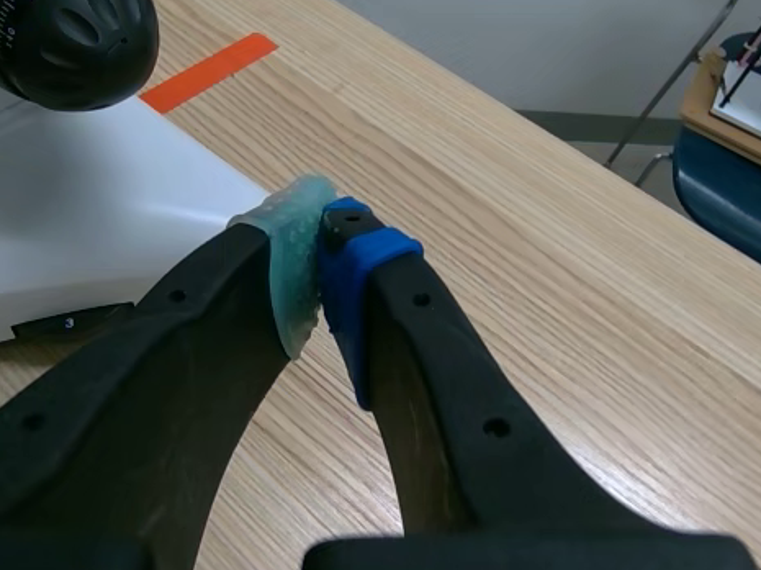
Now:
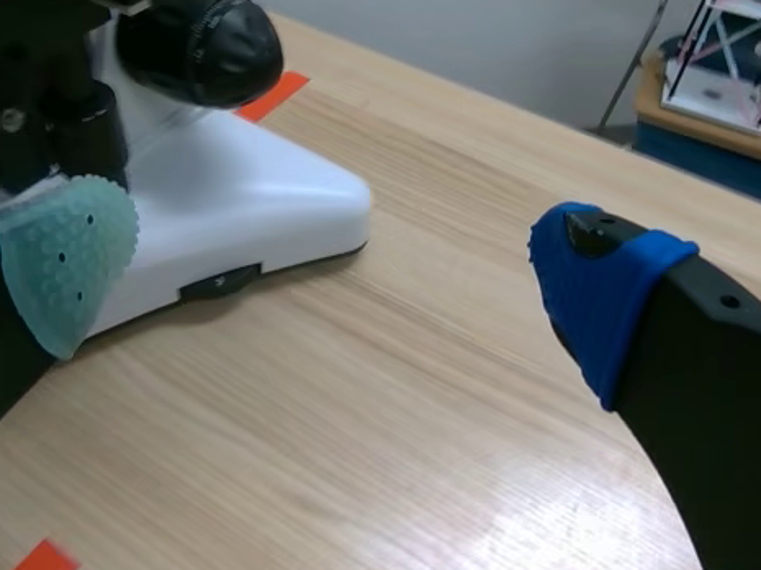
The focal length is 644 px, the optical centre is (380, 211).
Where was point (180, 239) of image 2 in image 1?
[8, 270]
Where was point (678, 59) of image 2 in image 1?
[741, 62]
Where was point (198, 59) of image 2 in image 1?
[9, 42]
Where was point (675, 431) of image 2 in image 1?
on the gripper
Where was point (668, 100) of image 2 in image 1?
[720, 107]
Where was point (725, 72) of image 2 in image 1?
out of view
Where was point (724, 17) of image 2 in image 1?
out of view
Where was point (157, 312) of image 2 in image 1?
out of view
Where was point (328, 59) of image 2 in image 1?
[307, 23]
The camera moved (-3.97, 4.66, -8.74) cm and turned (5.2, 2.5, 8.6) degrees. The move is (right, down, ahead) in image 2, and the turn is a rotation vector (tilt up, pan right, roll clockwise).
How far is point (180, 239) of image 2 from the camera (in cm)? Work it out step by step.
Same point in image 1: (8, 270)
Lens distortion: small
Corrected for the turn = (8, 270) rotated by (-5.2, -2.5, -8.6) degrees = (-19, 392)
Disparity in x = -19 - 180 = -199 px
Pixels from centre = -19 - 380 = -399 px
Depth = (focal length * move right - pixels from centre * move ahead) / disparity = (644 * (-3.97) - (-399) * (-8.74)) / (-199) = (-2556.68 - 3487.26) / (-199) = -6043.94 / (-199) = 30.4 cm
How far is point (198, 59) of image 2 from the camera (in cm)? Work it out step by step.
Same point in image 1: (9, 42)
Lens distortion: small
Corrected for the turn = (9, 42) rotated by (-5.2, -2.5, -8.6) degrees = (-40, 159)
Disparity in x = -40 - 198 = -238 px
Pixels from centre = -40 - 380 = -420 px
Depth = (focal length * move right - pixels from centre * move ahead) / disparity = (644 * (-3.97) - (-420) * (-8.74)) / (-238) = (-2556.68 - 3670.8) / (-238) = -6227.48 / (-238) = 26.2 cm
